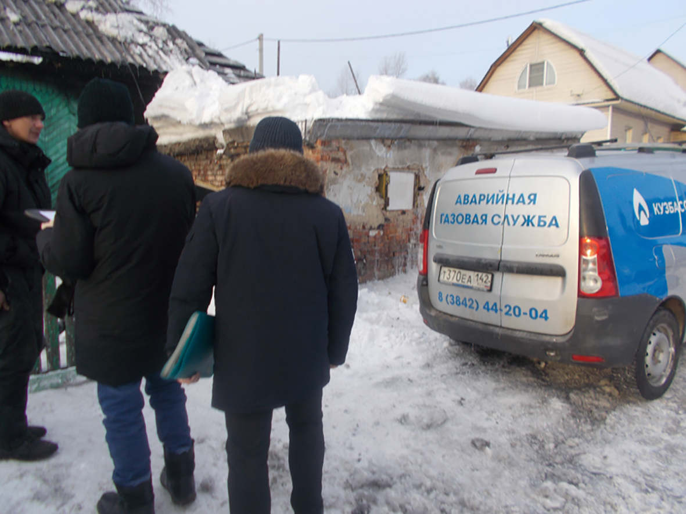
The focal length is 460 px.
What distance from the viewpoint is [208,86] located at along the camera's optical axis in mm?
6637

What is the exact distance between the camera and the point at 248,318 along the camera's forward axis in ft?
5.45

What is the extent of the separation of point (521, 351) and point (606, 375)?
0.99 m

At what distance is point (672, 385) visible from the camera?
11.8ft

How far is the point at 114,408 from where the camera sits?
190 cm

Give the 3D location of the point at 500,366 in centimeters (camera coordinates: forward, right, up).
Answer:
(392, 136, -94)

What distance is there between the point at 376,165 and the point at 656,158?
317 cm

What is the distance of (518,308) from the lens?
3189 millimetres

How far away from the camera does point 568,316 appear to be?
297cm

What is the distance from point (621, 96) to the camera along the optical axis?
17.9 metres

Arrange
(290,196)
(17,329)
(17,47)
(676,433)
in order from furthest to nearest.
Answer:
(17,47)
(676,433)
(17,329)
(290,196)

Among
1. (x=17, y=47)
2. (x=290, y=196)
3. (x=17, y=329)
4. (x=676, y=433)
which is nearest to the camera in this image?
(x=290, y=196)

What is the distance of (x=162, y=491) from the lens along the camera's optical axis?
227 cm

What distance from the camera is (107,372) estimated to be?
1.87 meters

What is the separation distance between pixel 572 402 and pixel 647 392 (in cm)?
52

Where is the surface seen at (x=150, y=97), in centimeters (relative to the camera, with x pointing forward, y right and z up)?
(761, -322, 267)

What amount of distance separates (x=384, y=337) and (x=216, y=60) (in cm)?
623

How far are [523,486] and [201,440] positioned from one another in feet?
6.00

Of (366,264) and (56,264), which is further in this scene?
(366,264)

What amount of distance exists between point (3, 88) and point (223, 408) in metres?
6.83

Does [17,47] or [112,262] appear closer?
[112,262]

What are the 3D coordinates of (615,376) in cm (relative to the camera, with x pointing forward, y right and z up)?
(333, 199, -88)

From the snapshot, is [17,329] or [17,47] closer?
[17,329]
